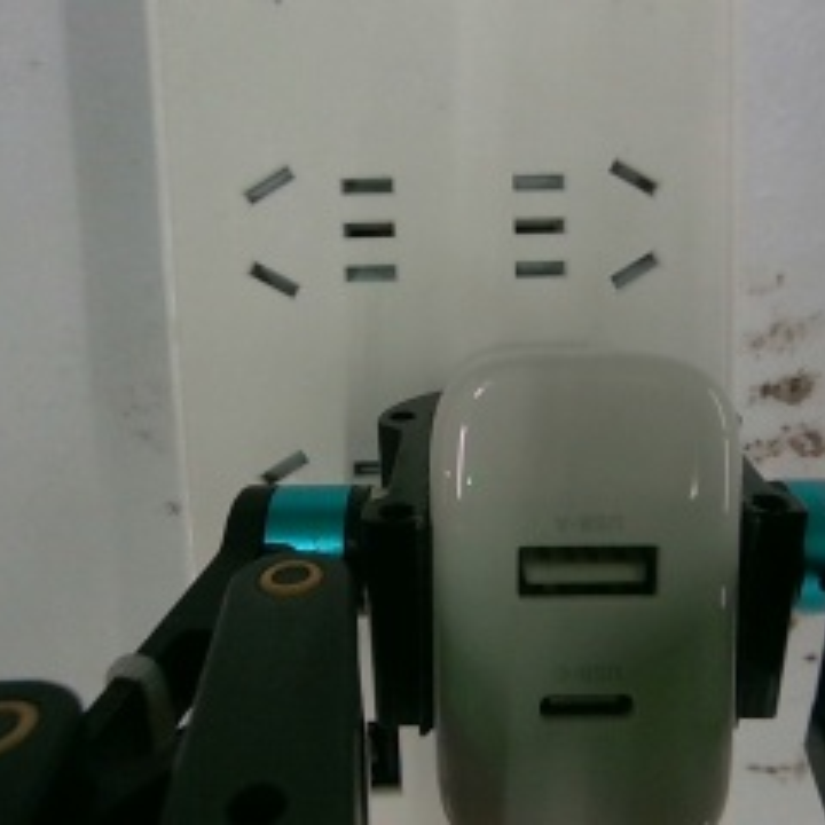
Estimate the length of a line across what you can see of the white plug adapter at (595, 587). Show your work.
True size ≈ 3.1 cm
Opposite edges: (434, 587), (733, 587)
Size in the image = 733 − 434 = 299 px
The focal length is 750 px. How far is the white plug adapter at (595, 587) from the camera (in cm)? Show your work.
Depth = focal length × true size / size in the image = 750 × 3.1 / 299 = 7.8 cm
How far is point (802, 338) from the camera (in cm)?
14.3
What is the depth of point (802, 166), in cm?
14.0
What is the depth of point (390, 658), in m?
0.08
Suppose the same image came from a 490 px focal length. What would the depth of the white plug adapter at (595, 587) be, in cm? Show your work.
Depth = focal length × true size / size in the image = 490 × 3.1 / 299 = 5.1 cm
